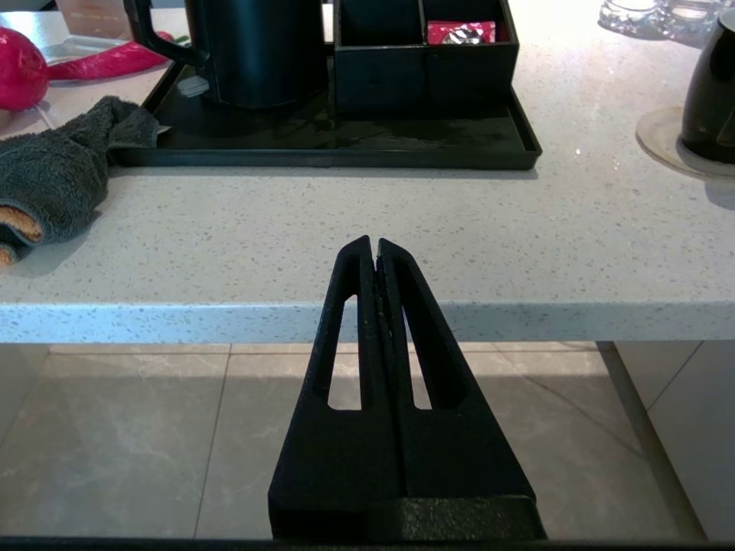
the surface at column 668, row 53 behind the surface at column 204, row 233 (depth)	24.6 cm.
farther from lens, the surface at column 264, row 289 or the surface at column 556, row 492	The surface at column 556, row 492.
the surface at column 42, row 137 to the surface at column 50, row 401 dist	126.0 cm.
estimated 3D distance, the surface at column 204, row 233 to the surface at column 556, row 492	111.9 cm.
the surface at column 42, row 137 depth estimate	35.7 cm.
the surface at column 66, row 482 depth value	118.1 cm.
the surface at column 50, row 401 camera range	133.5 cm.
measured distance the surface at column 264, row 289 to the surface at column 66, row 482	120.6 cm.
